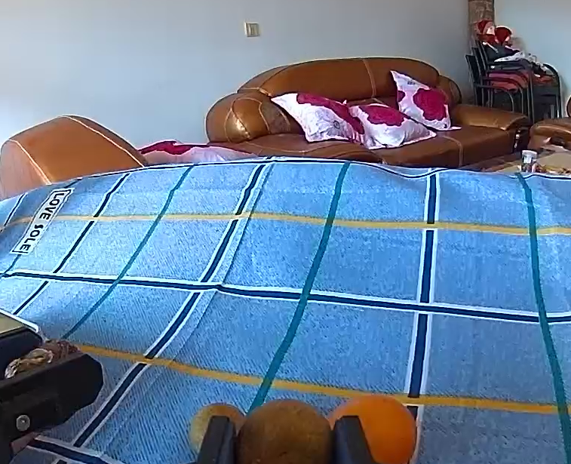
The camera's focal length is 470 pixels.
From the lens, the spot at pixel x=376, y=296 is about 0.30 m away.
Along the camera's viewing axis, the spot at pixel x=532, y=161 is 1.60 m out.
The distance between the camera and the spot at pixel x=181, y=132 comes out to 2.59 m.
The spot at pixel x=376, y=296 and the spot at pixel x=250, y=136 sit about 2.21 m from each other.
